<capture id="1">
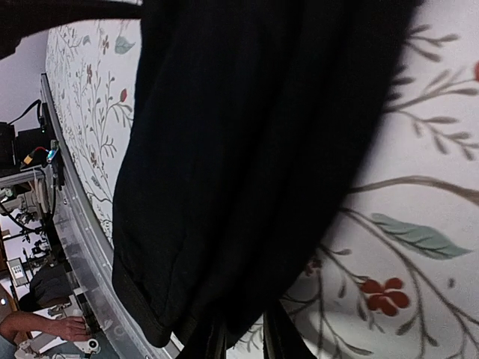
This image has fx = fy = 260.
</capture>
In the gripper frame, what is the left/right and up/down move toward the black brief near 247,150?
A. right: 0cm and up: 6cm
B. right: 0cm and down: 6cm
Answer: A
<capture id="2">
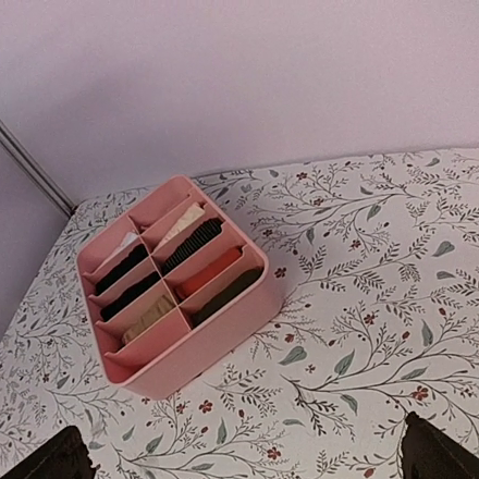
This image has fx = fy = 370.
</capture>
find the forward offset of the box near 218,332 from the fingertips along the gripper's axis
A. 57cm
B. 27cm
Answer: B
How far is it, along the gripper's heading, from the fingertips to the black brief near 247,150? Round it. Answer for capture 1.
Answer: 1cm.
